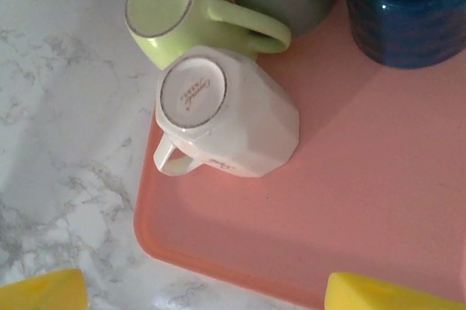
If you convert top-origin pixel y to y-up coordinates using y' = height - y, which has the larger y', the white mug at <223, 112> or the green mug at <178, 12>?
A) the green mug B) the white mug

A

To reach the pink tray at <381, 196> from the image centre, should the gripper move towards or away from the image's right edge?
A) towards B) away from

A

